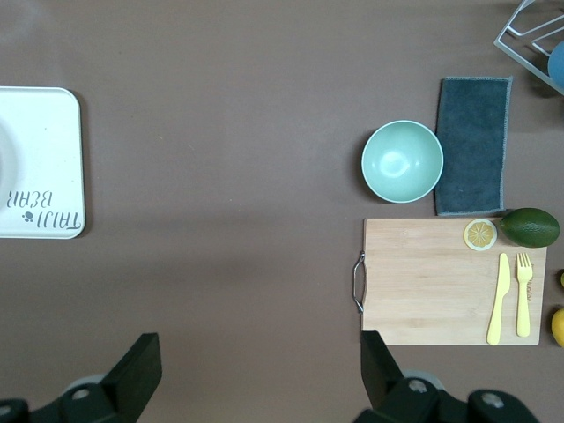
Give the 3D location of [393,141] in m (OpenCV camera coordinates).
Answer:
(0.185, -0.121, 0.576)

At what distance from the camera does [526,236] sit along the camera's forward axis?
0.551m

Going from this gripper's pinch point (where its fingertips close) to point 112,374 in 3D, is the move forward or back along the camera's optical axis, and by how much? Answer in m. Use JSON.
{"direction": "back", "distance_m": 0.049}

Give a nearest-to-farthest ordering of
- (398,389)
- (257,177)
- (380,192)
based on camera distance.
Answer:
(398,389) < (380,192) < (257,177)

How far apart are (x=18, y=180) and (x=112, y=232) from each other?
0.614 feet

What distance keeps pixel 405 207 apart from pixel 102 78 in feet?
1.886

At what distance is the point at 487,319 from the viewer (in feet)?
2.039

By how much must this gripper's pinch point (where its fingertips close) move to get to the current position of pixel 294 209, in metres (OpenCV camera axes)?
(0.030, -0.066, 0.445)

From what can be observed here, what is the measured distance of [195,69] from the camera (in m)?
0.580

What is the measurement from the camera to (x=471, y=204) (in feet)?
1.984

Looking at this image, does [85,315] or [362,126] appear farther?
[85,315]

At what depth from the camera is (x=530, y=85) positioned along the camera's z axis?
58.3cm

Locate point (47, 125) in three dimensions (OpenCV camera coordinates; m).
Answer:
(-0.414, -0.153, 0.590)

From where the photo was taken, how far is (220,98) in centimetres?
58.6

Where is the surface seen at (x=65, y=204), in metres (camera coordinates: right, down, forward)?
(-0.390, -0.016, 0.605)

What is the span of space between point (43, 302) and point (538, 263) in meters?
0.909

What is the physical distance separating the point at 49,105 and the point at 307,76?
449 mm

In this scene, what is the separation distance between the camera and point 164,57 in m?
0.578

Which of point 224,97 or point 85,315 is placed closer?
point 224,97

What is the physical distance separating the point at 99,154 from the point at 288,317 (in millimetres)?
448

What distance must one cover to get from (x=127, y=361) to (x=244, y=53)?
559mm

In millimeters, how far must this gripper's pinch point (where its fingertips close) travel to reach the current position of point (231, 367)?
542

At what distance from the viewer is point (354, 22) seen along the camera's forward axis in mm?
570

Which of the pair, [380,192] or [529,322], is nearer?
[380,192]

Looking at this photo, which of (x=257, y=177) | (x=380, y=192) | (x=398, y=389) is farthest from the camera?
(x=257, y=177)

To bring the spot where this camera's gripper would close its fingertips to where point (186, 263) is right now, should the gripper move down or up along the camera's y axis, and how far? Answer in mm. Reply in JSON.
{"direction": "down", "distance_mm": 31}

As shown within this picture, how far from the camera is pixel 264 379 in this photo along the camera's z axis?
2.120 feet
